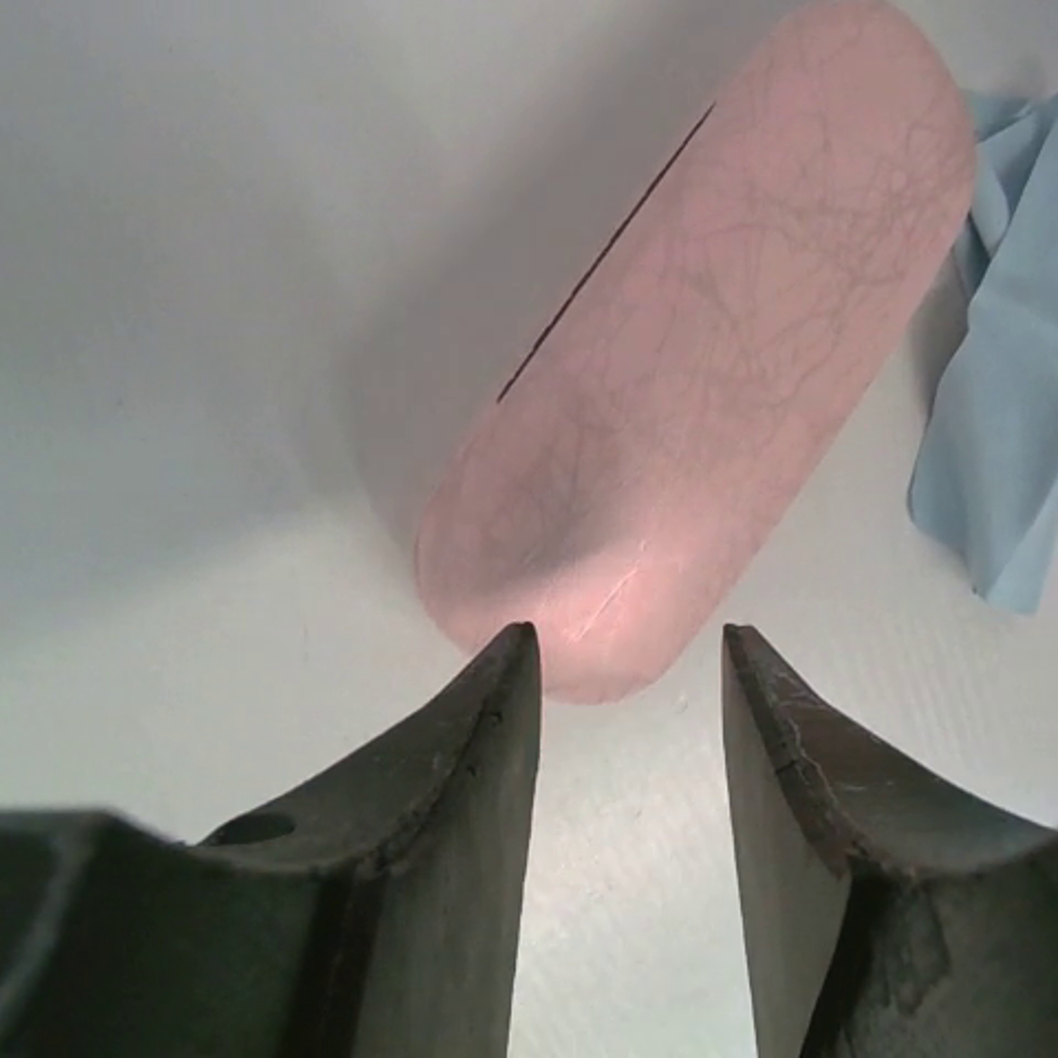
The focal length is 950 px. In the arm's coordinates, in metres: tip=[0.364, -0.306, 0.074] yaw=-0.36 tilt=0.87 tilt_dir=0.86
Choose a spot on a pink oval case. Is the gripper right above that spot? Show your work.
Pink oval case: at (638, 457)
Going straight down, the gripper lands at: (580, 624)
Error right in the picture ~ 0.011 m
Error up in the picture ~ 0.030 m
Picture right, in the arm's axes = (cos(yaw), sin(yaw)) = (cos(-0.36), sin(-0.36)) = (0.936, -0.352)
Picture up, in the arm's axes = (-sin(yaw), cos(yaw)) = (0.352, 0.936)
Move = error right * picture right + error up * picture up = 0.011 * (0.936, -0.352) + 0.030 * (0.352, 0.936) = (0.021, 0.024) m
Target = tip + move = (0.364, -0.306) + (0.021, 0.024) = (0.385, -0.282) m
Distance to move = sqrt(0.021**2 + 0.024**2) = 0.032 m
Lined up (within 0.02 m)? 0.032 >= 0.02, so no
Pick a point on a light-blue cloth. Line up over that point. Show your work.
Light-blue cloth: at (1028, 402)
Going straight down, the gripper lands at: (580, 624)
Error right in the picture ~ 0.123 m
Error up in the picture ~ 0.043 m
Picture right, in the arm's axes = (cos(yaw), sin(yaw)) = (cos(-0.36), sin(-0.36)) = (0.936, -0.352)
Picture up, in the arm's axes = (-sin(yaw), cos(yaw)) = (0.352, 0.936)
Move = error right * picture right + error up * picture up = 0.123 * (0.936, -0.352) + 0.043 * (0.352, 0.936) = (0.130, -0.003) m
Target = tip + move = (0.364, -0.306) + (0.130, -0.003) = (0.494, -0.309) m
Distance to move = sqrt(0.130**2 + (-0.003)**2) = 0.130 m
Lined up already (within 0.02 m)? 0.130 >= 0.02, so no
